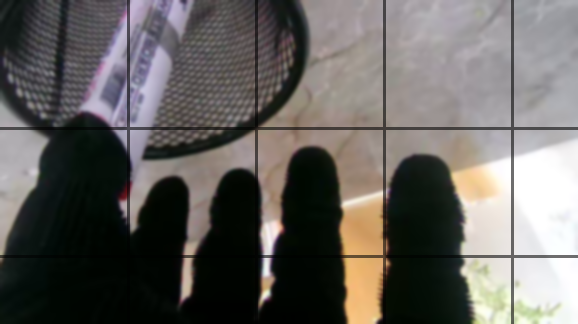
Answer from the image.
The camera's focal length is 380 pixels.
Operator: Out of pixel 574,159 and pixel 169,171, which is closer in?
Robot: pixel 169,171
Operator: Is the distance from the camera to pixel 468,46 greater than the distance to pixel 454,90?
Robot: no
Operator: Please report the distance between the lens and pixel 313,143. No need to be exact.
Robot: roughly 0.37 m
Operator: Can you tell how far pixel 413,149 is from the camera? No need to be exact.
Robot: roughly 0.43 m
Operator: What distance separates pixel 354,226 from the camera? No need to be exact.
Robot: roughly 0.51 m
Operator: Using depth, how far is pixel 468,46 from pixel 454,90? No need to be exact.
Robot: roughly 0.05 m
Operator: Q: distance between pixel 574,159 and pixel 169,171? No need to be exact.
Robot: roughly 0.46 m
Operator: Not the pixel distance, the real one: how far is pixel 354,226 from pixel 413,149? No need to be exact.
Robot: roughly 0.13 m
